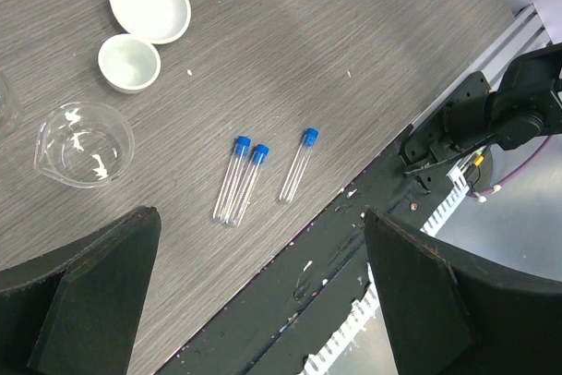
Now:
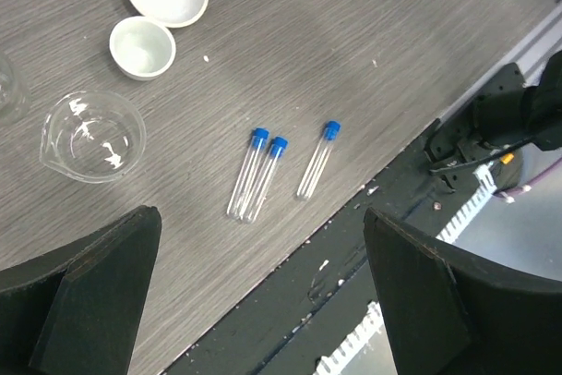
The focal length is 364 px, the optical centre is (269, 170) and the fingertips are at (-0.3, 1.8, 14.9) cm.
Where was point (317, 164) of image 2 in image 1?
[297, 169]
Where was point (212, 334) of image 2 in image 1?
[202, 335]
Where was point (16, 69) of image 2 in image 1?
[10, 85]
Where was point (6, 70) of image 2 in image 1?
[1, 86]
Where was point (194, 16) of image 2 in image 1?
[177, 33]
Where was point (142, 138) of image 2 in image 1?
[131, 147]
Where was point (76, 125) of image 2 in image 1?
[67, 135]
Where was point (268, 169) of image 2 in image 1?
[251, 175]
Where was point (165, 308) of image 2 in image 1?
[156, 311]
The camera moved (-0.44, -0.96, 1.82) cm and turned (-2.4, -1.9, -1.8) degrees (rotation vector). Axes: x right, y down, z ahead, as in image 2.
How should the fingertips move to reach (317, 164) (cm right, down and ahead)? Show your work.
In image 1: (297, 169)
Lens distortion: small
With the camera's turn undone = (297, 169) rotated by (2.4, 1.9, 1.8) degrees = (309, 155)
Shift in y = 155 - 164 = -9 px, too small to triangulate
Depth by eye: about 35.7 cm
Right of the camera = (x - centre x) * depth / focal length = (317 - 269) * 35.7 / 364 = 4.7 cm
Down from the camera = (y - centre y) * depth / focal length = (164 - 170) * 35.7 / 364 = -0.6 cm
Offset = (right, down, depth) - fingertips = (4.7, -0.6, 35.7) - (-0.3, 1.8, 14.9) = (5.0, -2.4, 20.8) cm
Would the fingertips close on that exact spot? no
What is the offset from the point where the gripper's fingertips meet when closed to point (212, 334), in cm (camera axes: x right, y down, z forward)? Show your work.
In image 1: (202, 335)
Lens distortion: small
With the camera's turn undone = (202, 335) rotated by (2.4, 1.9, 1.8) degrees = (211, 314)
Shift in y = 314 - 334 = -20 px
Pixels from centre = 314 - 170 = 144 px
Depth = (focal length * move down - pixels from centre * move ahead) / shift = (364 * (-0.96) - 144 * 1.82) / (-20) = (-349.44 - 262.08) / (-20) = -611.52 / (-20) = 30.6 cm
Right of the camera = (x - centre x) * depth / focal length = (212 - 269) * 30.6 / 364 = -4.8 cm
Down from the camera = (y - centre y) * depth / focal length = (334 - 170) * 30.6 / 364 = 13.8 cm
Offset = (right, down, depth) - fingertips = (-4.8, 13.8, 30.6) - (-0.3, 1.8, 14.9) = (-4.5, 12.0, 15.7) cm
Would the fingertips close on that exact spot? no
